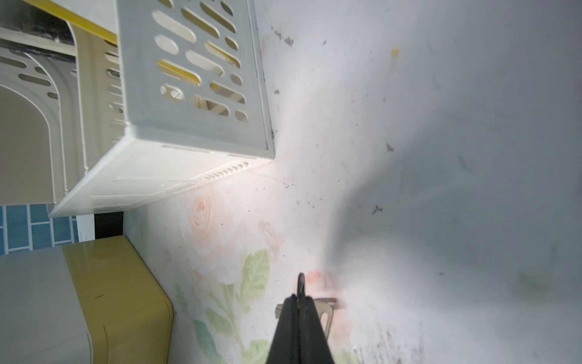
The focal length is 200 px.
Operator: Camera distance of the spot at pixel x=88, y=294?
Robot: 243 mm
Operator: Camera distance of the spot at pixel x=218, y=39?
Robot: 131 mm
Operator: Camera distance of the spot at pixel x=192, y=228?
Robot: 231 mm
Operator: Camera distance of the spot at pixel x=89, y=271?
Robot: 273 mm
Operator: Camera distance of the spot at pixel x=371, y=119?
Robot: 115 mm
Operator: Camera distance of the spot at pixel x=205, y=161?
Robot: 133 mm
